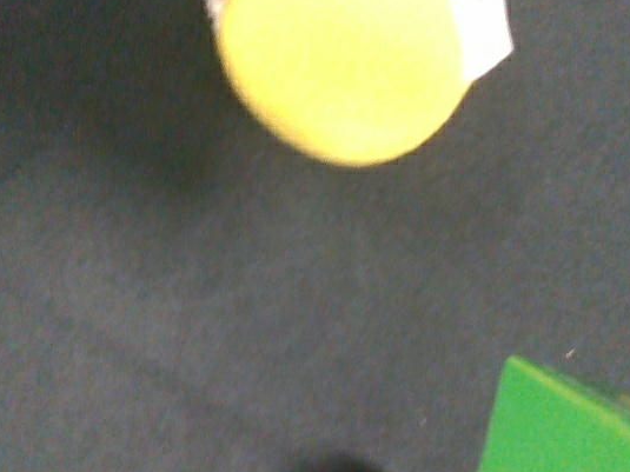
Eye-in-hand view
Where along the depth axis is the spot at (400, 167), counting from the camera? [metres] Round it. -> 0.23 metres
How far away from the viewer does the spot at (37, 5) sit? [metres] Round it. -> 0.23 metres
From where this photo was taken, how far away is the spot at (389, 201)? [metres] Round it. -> 0.23 metres
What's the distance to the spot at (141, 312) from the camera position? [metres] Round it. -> 0.23 metres
